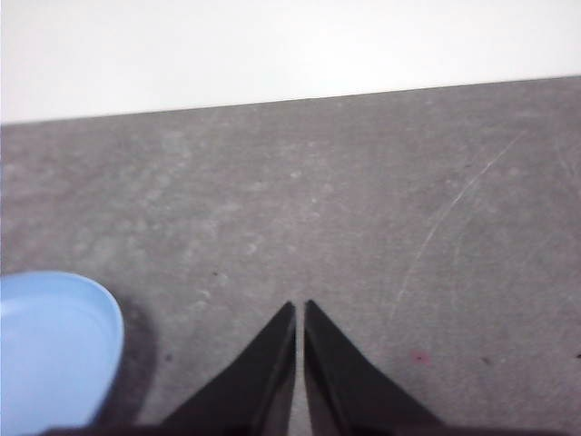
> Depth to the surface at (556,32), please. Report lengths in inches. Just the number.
24.5
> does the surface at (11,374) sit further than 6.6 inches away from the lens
yes
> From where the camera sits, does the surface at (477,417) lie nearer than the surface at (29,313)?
yes
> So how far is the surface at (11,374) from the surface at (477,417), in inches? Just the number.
11.3
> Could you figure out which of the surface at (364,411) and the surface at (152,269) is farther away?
surface at (152,269)
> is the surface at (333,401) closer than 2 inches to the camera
no
